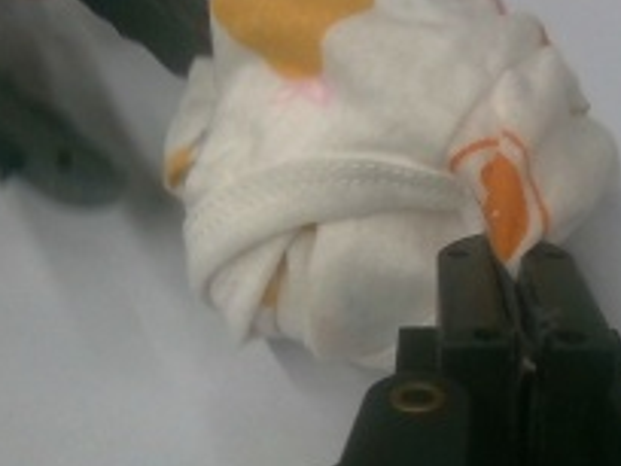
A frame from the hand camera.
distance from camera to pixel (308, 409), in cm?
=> I'd estimate 14.9 cm.
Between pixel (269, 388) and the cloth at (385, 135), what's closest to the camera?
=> The cloth at (385, 135) is the nearer one.
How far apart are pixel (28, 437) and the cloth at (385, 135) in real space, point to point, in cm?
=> That's roughly 11.5 cm.
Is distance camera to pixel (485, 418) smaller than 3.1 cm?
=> No.
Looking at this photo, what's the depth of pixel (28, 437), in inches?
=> About 6.3 in from the camera.
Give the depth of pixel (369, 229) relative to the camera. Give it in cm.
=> 9.8 cm from the camera.
